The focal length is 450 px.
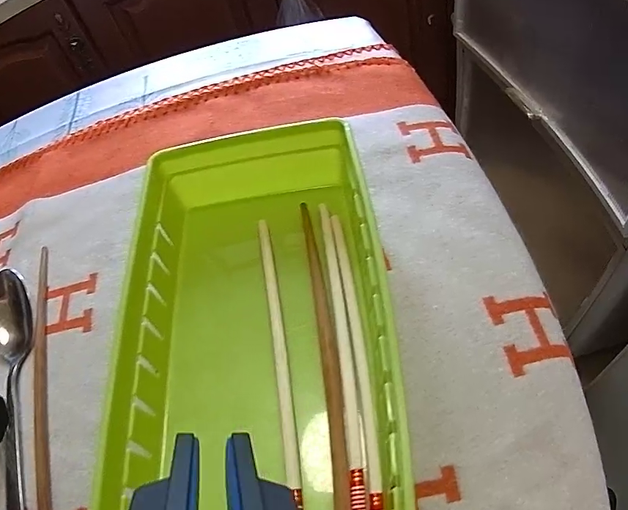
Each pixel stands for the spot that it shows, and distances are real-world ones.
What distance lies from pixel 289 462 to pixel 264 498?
97 mm

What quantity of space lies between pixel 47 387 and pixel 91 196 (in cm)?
15.8

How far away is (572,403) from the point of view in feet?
0.60

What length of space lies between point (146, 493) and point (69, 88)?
0.93 m

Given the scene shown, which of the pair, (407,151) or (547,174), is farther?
(547,174)

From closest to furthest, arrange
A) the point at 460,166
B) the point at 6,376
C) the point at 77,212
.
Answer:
the point at 6,376, the point at 460,166, the point at 77,212

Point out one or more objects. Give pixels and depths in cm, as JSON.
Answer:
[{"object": "lime-green tray", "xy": [135, 301], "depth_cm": 19.4}]

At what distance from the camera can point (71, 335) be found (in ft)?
0.77

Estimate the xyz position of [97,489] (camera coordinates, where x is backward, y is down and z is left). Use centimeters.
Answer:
(-13.4, 8.5, 7.7)

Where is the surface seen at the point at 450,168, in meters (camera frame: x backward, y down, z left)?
(-0.279, -0.057, -0.090)

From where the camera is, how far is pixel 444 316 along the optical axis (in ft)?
0.71

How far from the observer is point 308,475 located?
0.17 m

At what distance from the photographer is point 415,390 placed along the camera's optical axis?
0.20m

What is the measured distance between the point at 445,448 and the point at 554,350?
0.250ft

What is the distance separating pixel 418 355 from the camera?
8.10 inches

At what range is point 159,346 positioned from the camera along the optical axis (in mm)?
206

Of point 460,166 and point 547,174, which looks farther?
point 547,174

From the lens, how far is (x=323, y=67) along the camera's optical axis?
14.62 inches
